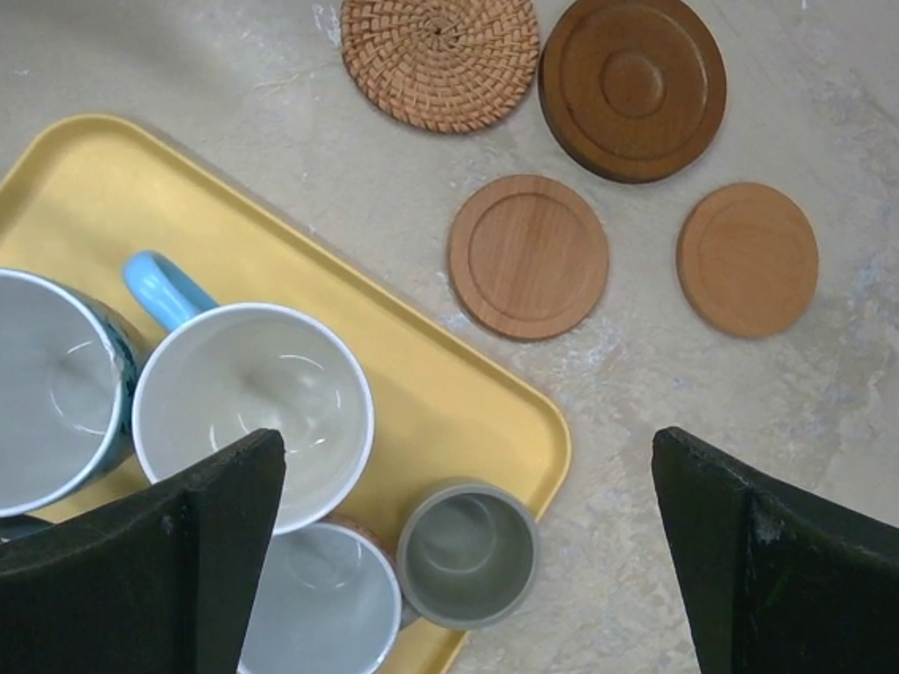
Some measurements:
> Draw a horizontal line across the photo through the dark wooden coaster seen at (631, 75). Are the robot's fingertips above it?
No.
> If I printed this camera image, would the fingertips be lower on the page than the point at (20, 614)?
No.
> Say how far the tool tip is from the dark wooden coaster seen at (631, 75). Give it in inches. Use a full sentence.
Distance from the claw tips to the dark wooden coaster seen at (631, 75) is estimated at 11.3 inches.
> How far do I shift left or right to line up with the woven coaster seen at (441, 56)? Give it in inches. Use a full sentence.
The side-to-side move that centers the gripper on the woven coaster seen at (441, 56) is 0.6 inches to the left.
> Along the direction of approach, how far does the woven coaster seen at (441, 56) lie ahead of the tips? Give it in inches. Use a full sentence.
In the pointing direction, the distance still to close between the jaws and the woven coaster seen at (441, 56) is 10.2 inches.
